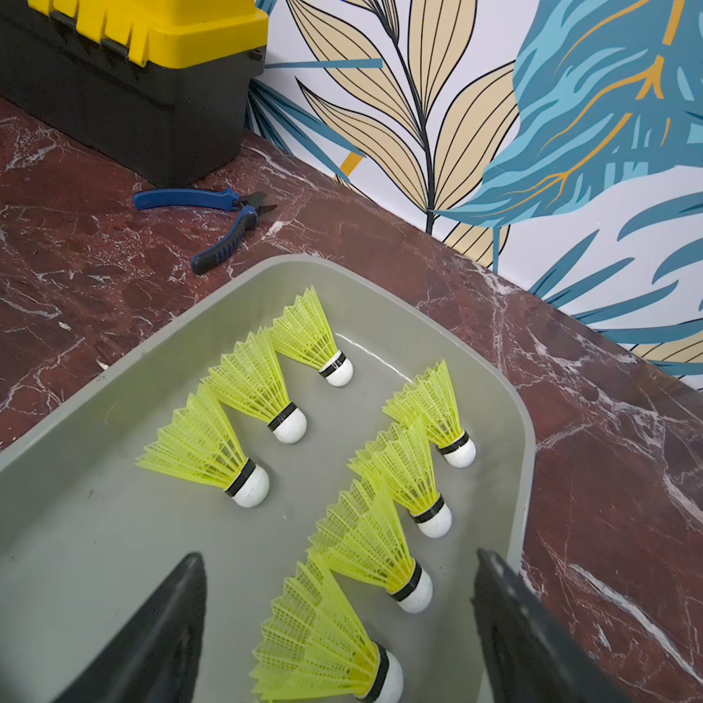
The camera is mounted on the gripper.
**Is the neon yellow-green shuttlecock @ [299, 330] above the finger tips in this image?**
Yes

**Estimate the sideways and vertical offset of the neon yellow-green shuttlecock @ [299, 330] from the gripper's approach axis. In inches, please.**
Left: 1.4 inches; down: 1.8 inches

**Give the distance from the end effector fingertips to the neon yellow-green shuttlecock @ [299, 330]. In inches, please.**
9.4 inches

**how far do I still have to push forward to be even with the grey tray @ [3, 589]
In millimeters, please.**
68 millimeters

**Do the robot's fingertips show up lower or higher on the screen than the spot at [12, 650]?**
Higher

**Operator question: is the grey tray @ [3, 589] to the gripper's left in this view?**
Yes

